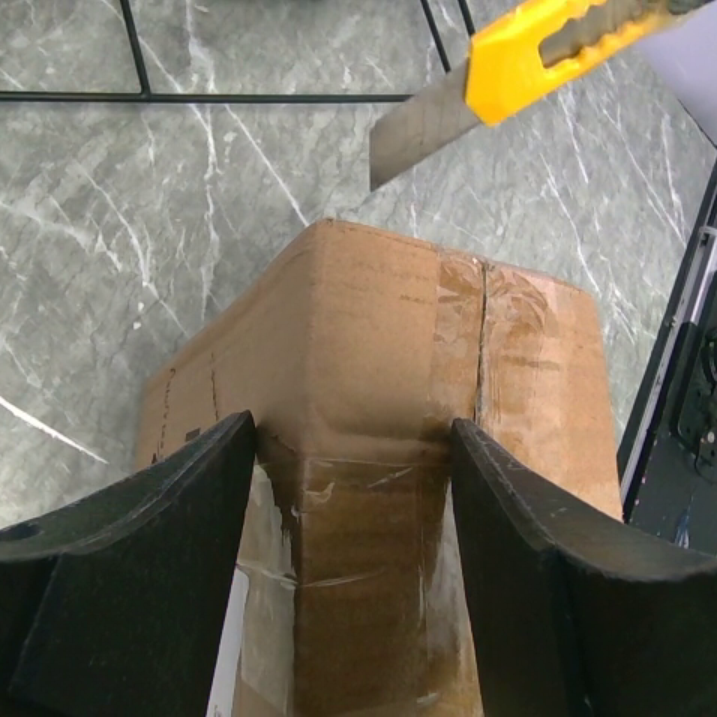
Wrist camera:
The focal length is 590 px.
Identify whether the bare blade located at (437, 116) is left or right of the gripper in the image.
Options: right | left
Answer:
right
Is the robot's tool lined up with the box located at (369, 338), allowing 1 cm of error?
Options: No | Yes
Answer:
No
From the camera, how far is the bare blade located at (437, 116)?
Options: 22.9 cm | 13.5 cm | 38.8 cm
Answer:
13.5 cm
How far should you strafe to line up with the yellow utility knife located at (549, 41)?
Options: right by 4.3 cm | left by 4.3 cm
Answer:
right by 4.3 cm
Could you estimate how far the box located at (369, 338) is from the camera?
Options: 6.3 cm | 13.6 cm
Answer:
13.6 cm
